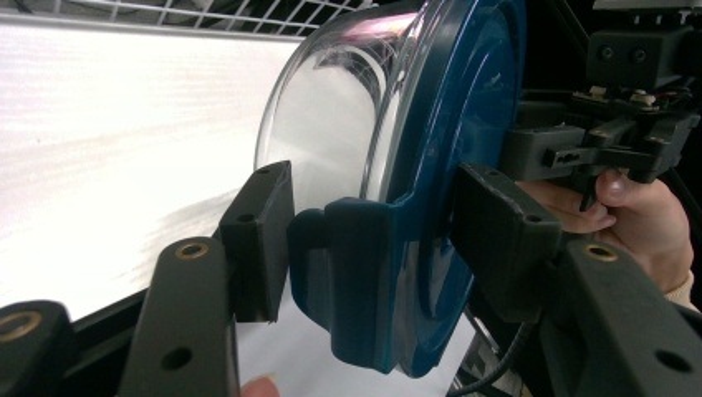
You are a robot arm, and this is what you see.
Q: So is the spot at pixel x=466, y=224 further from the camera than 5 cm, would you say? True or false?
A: True
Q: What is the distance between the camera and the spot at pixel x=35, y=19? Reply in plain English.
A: Approximately 16.3 cm.
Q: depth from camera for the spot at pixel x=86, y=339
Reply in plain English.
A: Its depth is about 6.5 cm.
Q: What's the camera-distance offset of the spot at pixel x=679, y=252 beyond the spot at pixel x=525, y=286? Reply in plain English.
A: The spot at pixel x=679, y=252 is 17.4 cm farther back.
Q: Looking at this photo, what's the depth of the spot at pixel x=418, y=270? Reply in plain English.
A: Somewhere near 10.5 cm.
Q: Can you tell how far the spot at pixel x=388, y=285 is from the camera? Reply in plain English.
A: Maybe 9.2 cm.
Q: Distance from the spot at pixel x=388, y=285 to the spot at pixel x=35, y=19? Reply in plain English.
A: Around 19.9 cm.
